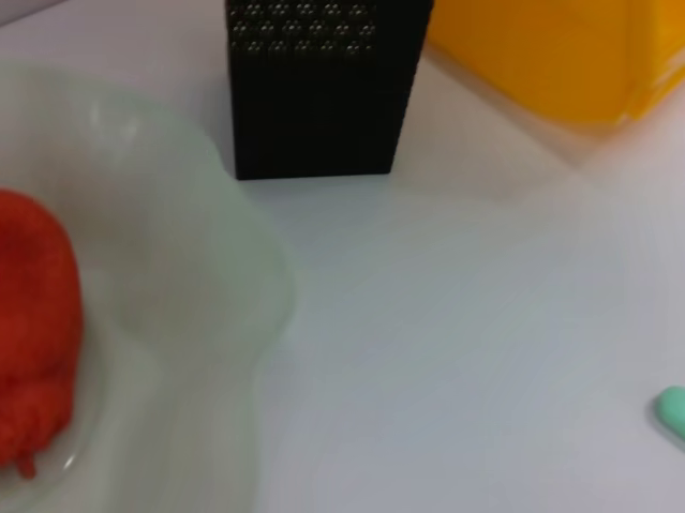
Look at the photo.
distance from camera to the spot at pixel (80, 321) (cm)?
Roughly 22.0 cm.
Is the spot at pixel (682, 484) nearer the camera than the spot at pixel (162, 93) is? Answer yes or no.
Yes.
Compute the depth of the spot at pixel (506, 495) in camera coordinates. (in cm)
Roughly 23.2 cm.
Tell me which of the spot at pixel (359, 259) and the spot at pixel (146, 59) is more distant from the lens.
The spot at pixel (146, 59).
